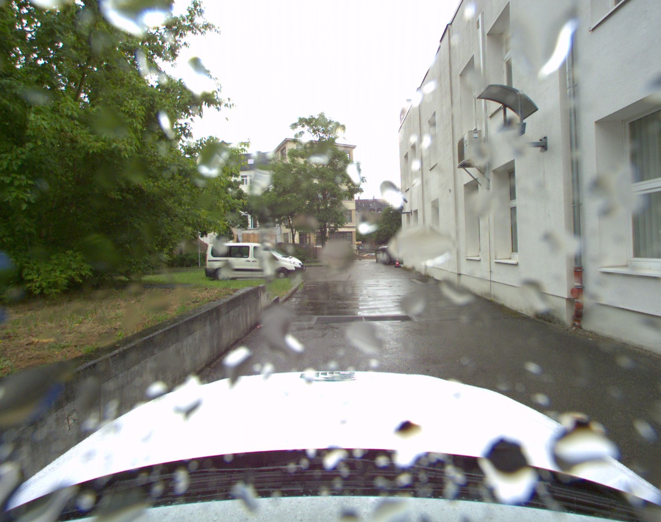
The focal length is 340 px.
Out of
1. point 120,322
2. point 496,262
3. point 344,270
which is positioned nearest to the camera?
point 120,322

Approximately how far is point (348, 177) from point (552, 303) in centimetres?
2945

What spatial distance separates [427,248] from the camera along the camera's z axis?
1548 centimetres

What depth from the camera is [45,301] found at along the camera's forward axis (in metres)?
5.45

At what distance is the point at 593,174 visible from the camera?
17.6 ft

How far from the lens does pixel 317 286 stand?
1338 cm

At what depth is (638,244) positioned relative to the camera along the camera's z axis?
539cm

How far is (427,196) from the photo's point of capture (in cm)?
1491

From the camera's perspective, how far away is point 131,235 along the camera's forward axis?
21.3 feet

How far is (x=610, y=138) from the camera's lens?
5298mm

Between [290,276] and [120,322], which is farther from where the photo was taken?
[290,276]

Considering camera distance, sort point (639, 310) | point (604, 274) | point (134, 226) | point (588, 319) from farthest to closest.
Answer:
point (134, 226), point (588, 319), point (604, 274), point (639, 310)

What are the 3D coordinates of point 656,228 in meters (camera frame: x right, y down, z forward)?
(4.88, -0.49, 5.17)

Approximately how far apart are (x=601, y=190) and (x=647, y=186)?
21.0 inches

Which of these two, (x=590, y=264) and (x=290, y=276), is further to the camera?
(x=290, y=276)

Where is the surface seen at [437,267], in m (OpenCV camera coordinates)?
(4.38, 0.27, 14.11)

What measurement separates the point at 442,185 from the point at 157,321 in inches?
450

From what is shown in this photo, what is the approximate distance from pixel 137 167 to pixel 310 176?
91.4 ft

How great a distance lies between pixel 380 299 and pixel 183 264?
82.7ft

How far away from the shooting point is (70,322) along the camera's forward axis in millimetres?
3692

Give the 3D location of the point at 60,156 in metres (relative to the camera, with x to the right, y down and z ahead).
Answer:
(-4.16, -1.59, 5.01)

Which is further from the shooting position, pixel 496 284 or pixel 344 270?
pixel 344 270

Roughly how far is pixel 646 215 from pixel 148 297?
8.14m
